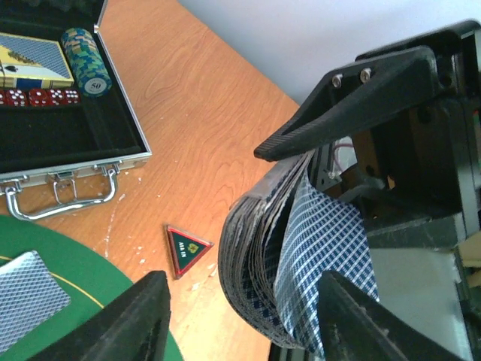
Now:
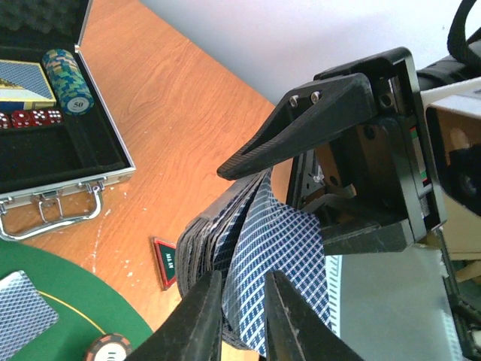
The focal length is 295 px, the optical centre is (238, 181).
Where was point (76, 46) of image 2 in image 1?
[95, 26]
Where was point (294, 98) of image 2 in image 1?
[338, 77]
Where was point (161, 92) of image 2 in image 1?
[179, 78]
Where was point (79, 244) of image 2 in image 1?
[92, 228]
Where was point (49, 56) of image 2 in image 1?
[68, 34]
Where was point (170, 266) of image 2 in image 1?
[183, 255]
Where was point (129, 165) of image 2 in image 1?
[145, 149]
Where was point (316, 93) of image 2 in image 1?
[367, 70]
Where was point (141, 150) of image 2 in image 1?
[157, 136]
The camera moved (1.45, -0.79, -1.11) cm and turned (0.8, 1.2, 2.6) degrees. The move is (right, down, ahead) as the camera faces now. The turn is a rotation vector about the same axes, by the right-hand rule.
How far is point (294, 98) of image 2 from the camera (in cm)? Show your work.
Match in image 1: (338, 77)
Lens distortion: small
Corrected for the turn = (338, 77) rotated by (-0.8, -1.2, -2.6) degrees = (326, 78)
Parallax in x = 326 − 294 = 32 px
Pixels from centre = 326 − 238 = 88 px
Depth = (focal length × move right − pixels from centre × move ahead) ÷ parallax = (295 × 1.45 − 88 × (-1.11)) ÷ 32 = (427.75 − (-97.68)) ÷ 32 = 525.43 ÷ 32 = 16.4 cm
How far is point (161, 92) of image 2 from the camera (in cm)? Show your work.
Match in image 1: (179, 78)
Lens distortion: small
Corrected for the turn = (179, 78) rotated by (-0.8, -1.2, -2.6) degrees = (168, 85)
Parallax in x = 168 − 161 = 7 px, too small to triangulate
Depth ≈ 52.1 cm
